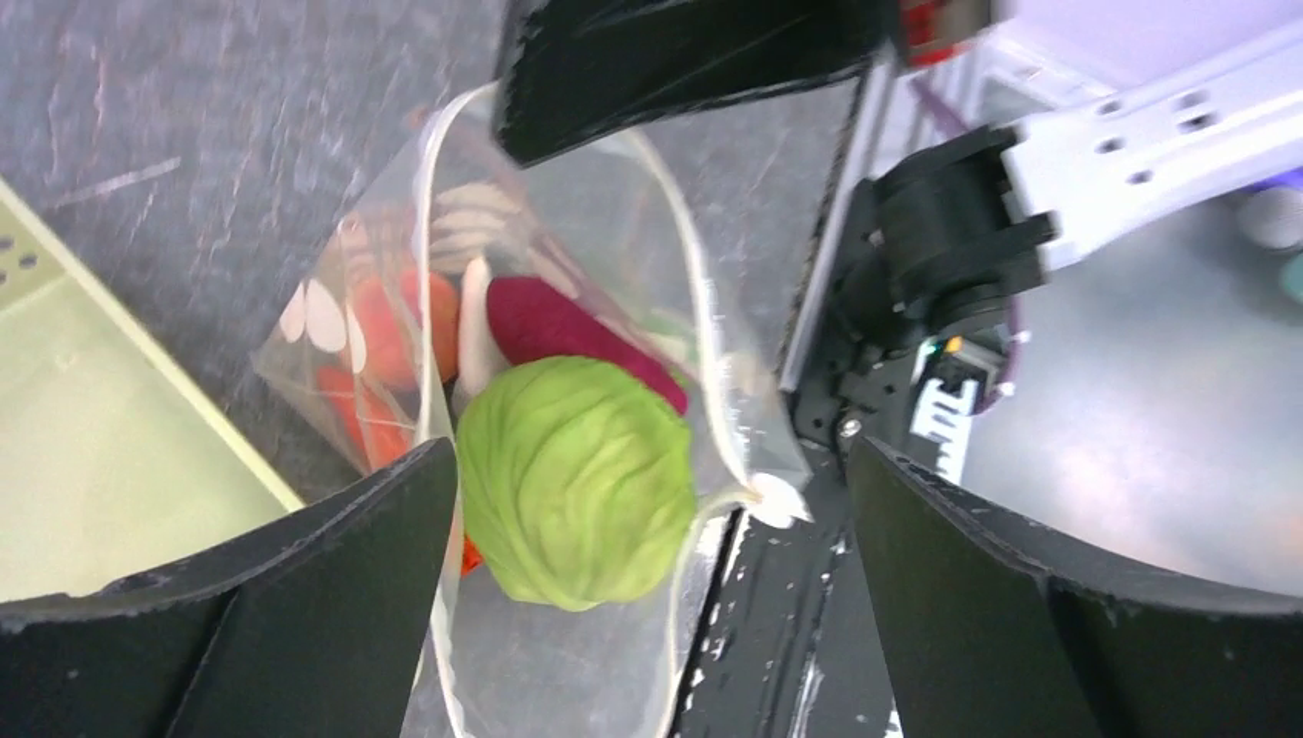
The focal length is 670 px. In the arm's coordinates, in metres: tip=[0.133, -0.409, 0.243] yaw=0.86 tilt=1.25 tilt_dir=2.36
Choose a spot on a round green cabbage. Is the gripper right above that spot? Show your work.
Round green cabbage: at (572, 438)
Spot straight below the gripper: (612, 506)
Offset right in the image: about -0.014 m
Offset up in the image: about 0.021 m
Image right, in the arm's axes = (cos(yaw), sin(yaw)) = (cos(0.86), sin(0.86)) = (0.652, 0.758)
Image up, in the arm's axes = (-sin(yaw), cos(yaw)) = (-0.758, 0.652)
Move = offset right * image right + offset up * image up = -0.014 * (0.652, 0.758) + 0.021 * (-0.758, 0.652) = (-0.025, 0.003) m
New position = tip + move = (0.133, -0.409) + (-0.025, 0.003) = (0.108, -0.406) m
Length of the move = sqrt((-0.025)^2 + 0.003^2) = 0.025 m
Lined up (within 0.02 m)? 0.025 >= 0.02, so no
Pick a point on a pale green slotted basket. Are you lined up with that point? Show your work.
Pale green slotted basket: at (137, 480)
Spot straight below the gripper: (612, 506)
Offset right in the image: about -0.217 m
Offset up in the image: about 0.031 m
Image right, in the arm's axes = (cos(yaw), sin(yaw)) = (cos(0.86), sin(0.86)) = (0.652, 0.758)
Image up, in the arm's axes = (-sin(yaw), cos(yaw)) = (-0.758, 0.652)
Move = offset right * image right + offset up * image up = -0.217 * (0.652, 0.758) + 0.031 * (-0.758, 0.652) = (-0.165, -0.144) m
New position = tip + move = (0.133, -0.409) + (-0.165, -0.144) = (-0.032, -0.553) m
Length of the move = sqrt((-0.165)^2 + (-0.144)^2) = 0.219 m
Lined up (within 0.02 m)? 0.219 >= 0.02, so no
